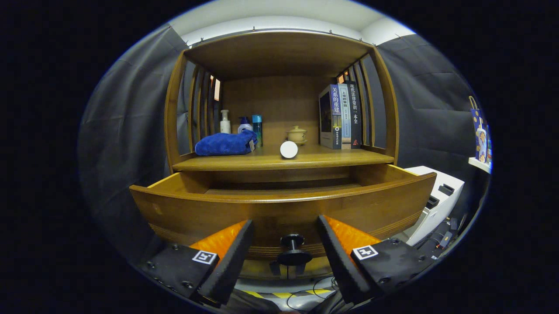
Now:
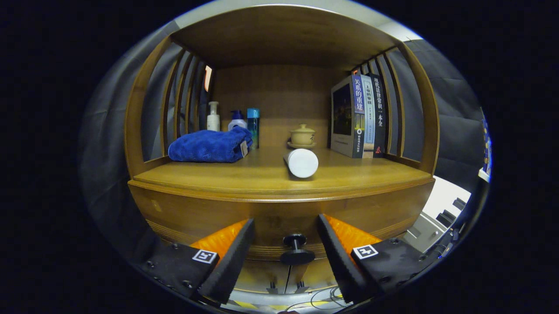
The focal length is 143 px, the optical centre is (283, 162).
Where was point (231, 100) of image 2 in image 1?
[238, 108]
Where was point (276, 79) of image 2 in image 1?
[278, 90]
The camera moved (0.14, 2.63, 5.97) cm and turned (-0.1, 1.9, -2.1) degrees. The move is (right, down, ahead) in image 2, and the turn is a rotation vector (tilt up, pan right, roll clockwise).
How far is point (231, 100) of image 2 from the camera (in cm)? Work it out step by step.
In image 1: (238, 108)
Lens distortion: too large to triangulate
Depth by eye ≈ 50.1 cm
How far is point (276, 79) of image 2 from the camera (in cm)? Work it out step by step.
In image 1: (278, 90)
Lens distortion: too large to triangulate
Depth by eye ≈ 48.5 cm
